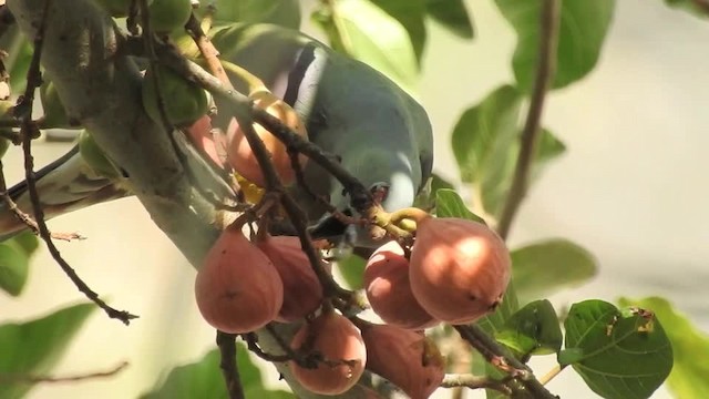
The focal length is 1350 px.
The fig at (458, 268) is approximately 3.1 centimeters in width.
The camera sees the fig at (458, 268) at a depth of 40.9 centimeters.
